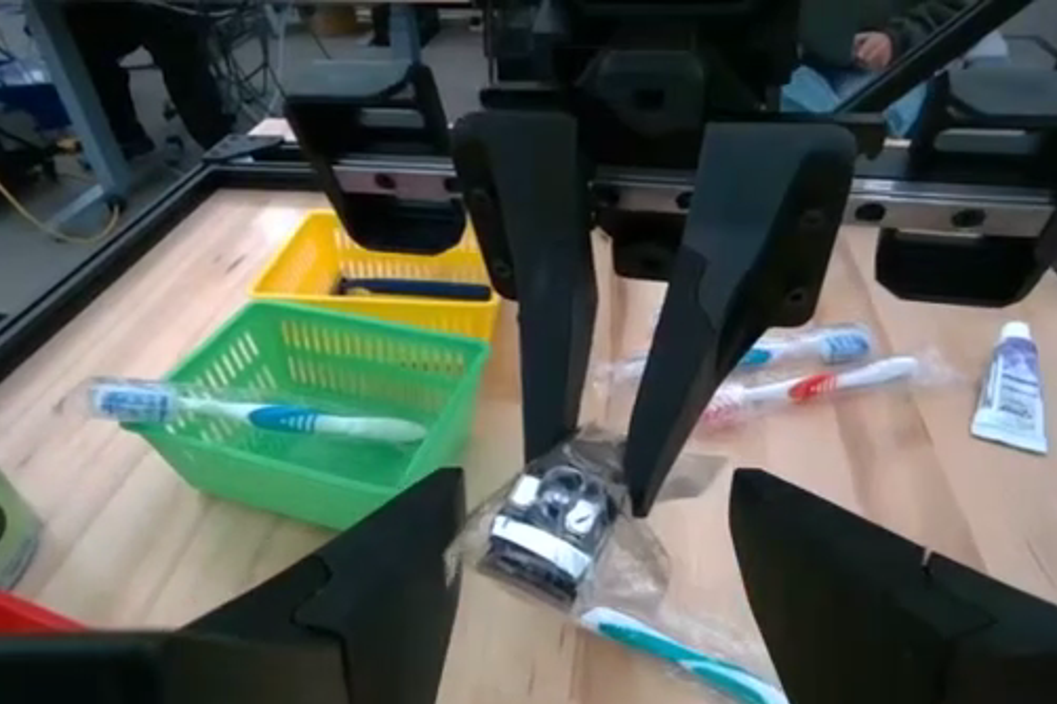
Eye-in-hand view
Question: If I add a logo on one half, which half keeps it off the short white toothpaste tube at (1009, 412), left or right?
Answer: left

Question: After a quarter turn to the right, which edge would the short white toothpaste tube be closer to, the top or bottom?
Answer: bottom

